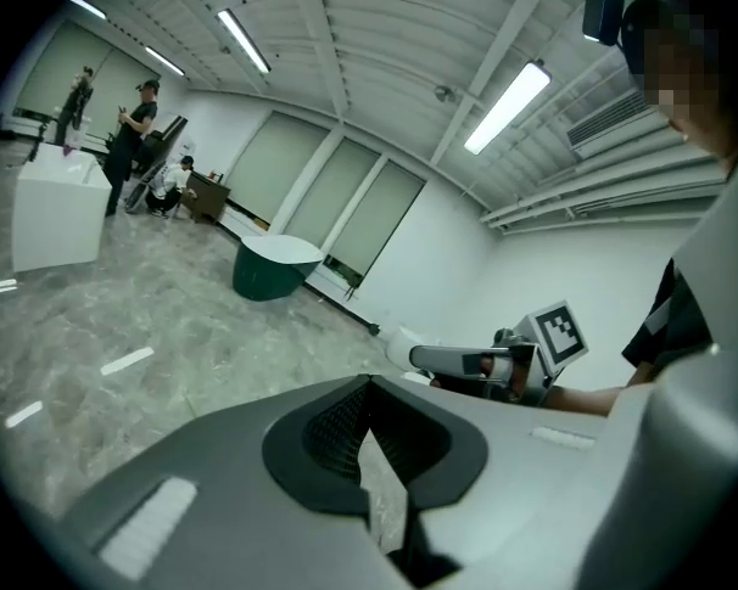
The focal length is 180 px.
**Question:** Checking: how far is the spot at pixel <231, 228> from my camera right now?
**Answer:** 2.81 metres.

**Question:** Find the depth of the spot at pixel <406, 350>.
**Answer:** 2.29 metres.

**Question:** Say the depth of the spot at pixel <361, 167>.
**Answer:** 2.69 metres.

